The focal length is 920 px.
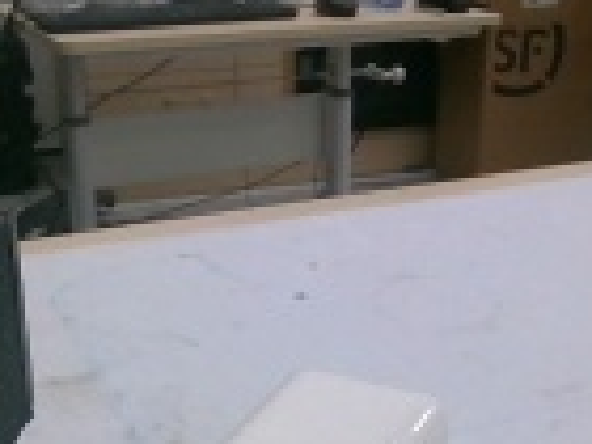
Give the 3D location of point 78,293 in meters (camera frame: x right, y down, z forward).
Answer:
(-0.090, 0.030, 0.376)

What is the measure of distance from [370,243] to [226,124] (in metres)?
1.608

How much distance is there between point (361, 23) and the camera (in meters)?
1.564

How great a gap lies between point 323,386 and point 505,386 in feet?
0.281

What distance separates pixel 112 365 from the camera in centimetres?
31.7

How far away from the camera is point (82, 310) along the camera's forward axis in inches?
14.21

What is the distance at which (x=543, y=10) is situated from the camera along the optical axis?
263.8cm

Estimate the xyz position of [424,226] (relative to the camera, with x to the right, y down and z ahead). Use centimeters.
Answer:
(6.3, 0.3, 45.5)

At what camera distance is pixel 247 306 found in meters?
0.364

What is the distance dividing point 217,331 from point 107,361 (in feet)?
0.143

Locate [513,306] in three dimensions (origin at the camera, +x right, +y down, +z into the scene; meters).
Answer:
(0.086, 0.034, 0.364)

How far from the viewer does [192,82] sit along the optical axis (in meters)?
2.322

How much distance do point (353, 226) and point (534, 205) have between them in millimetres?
102

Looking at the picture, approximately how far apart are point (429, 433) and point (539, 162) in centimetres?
265.8

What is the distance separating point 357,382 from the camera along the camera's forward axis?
0.808 ft

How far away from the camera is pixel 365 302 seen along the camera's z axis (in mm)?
367

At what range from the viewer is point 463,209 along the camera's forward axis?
0.480m
